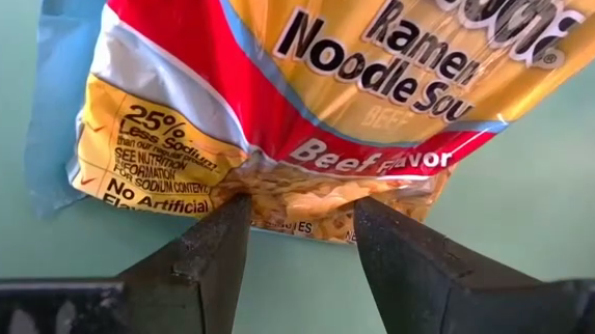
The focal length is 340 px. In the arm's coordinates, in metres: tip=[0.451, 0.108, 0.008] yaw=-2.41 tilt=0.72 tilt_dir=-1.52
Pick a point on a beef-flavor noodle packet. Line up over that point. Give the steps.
Beef-flavor noodle packet: pixel (352, 75)
Going straight down, the gripper lands at: (302, 209)
Error right in the image ≈ -0.018 m, after correcting for the viewing angle (in raw pixels, the point is right of the landing spot)
Error up in the image ≈ 0.025 m
Image right, in the arm's axes = (cos(yaw), sin(yaw)) = (cos(-2.41), sin(-2.41)) = (-0.744, -0.668)
Image up, in the arm's axes = (-sin(yaw), cos(yaw)) = (0.668, -0.744)
Move = error right × image right + error up × image up = -0.018 × (-0.744, -0.668) + 0.025 × (0.668, -0.744) = (0.030, -0.007) m
Goal = tip + move = (0.451, 0.108) + (0.030, -0.007) = (0.481, 0.101) m
Distance to move = √(0.030² + (-0.007)²) = 0.031 m
Already lined up (within 0.02 m)? 0.031 ≥ 0.02, so no
